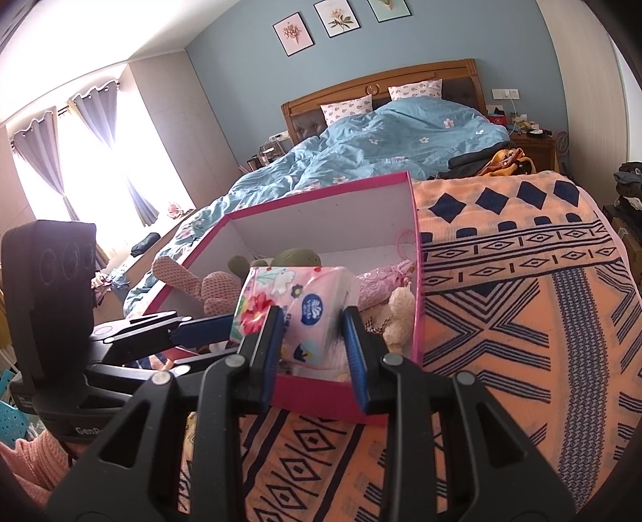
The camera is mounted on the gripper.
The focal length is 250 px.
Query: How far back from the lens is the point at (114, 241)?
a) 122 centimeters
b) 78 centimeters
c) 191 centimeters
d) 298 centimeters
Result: c) 191 centimeters
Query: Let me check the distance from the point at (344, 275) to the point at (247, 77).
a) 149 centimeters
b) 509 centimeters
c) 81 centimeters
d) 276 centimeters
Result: d) 276 centimeters
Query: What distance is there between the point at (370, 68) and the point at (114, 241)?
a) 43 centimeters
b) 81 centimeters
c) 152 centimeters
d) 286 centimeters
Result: d) 286 centimeters
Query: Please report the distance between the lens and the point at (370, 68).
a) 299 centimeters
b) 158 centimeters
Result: b) 158 centimeters
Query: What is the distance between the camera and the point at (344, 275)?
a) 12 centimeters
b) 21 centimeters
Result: a) 12 centimeters
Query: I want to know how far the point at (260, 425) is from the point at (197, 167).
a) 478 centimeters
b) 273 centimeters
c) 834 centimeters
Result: b) 273 centimeters
